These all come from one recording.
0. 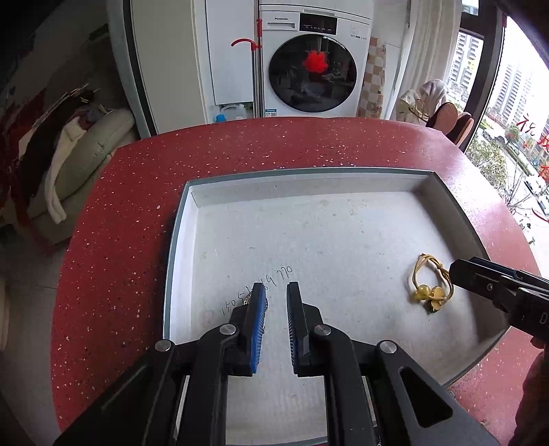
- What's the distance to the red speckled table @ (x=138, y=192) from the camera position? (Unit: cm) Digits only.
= 23.1
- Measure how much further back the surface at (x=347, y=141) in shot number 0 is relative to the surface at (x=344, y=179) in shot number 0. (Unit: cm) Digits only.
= 9.0
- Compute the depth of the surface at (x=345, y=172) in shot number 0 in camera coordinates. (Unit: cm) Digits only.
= 20.0
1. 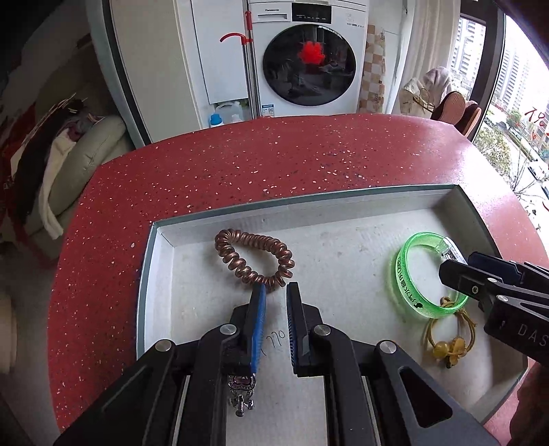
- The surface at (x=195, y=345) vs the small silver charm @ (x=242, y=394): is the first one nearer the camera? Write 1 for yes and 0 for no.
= 1
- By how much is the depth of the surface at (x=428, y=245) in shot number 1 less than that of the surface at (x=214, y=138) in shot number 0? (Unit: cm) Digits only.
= 14.4
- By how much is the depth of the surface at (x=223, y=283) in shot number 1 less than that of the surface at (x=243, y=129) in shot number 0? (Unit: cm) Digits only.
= 16.5
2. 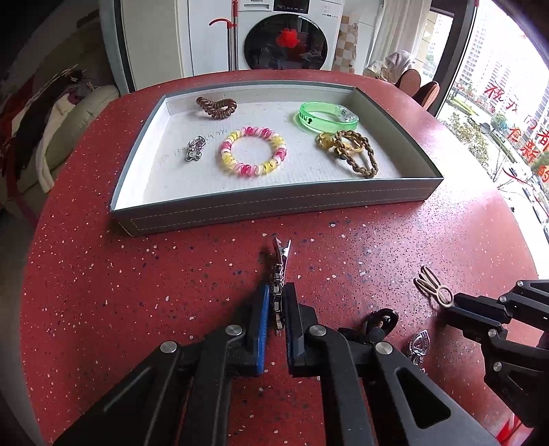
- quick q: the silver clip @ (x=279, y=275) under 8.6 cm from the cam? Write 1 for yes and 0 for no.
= 0
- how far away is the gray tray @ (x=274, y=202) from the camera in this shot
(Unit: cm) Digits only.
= 14.4
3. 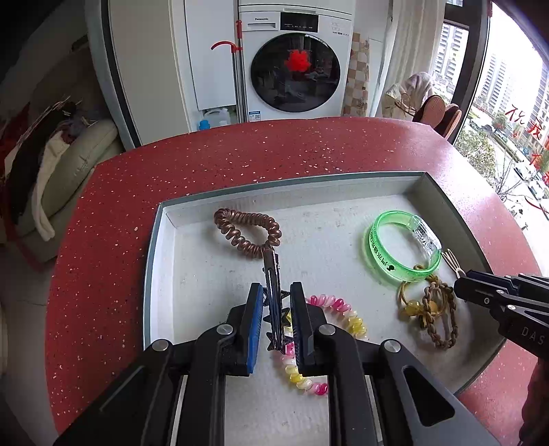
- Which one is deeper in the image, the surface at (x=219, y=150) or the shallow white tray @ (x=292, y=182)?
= surface at (x=219, y=150)
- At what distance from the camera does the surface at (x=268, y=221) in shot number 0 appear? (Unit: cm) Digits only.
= 19.7
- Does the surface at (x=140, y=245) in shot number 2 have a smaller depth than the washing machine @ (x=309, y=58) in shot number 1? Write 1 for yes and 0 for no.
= 1
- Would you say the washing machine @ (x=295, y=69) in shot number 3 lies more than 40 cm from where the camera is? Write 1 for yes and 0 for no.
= 1
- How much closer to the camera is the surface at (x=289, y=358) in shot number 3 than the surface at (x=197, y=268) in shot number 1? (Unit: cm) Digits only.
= 3.8
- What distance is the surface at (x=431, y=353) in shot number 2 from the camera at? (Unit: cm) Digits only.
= 11.0
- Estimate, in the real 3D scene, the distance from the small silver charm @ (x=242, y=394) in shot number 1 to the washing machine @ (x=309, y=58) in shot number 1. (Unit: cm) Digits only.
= 120.6
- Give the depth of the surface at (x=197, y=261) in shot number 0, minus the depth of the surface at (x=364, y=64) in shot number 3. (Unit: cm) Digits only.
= -72.0
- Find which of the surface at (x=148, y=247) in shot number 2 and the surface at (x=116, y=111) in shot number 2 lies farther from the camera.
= surface at (x=116, y=111) in shot number 2
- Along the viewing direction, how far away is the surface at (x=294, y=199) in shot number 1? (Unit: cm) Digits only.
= 15.2
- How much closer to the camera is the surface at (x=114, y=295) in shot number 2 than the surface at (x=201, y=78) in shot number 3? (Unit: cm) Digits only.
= 73.4
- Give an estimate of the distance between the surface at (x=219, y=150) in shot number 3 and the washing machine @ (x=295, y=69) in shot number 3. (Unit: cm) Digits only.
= 97.0
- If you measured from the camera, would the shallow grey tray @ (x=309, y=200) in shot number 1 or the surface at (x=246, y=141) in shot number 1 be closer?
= shallow grey tray @ (x=309, y=200) in shot number 1
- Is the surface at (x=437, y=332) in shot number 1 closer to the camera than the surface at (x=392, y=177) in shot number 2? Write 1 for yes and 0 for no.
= 1
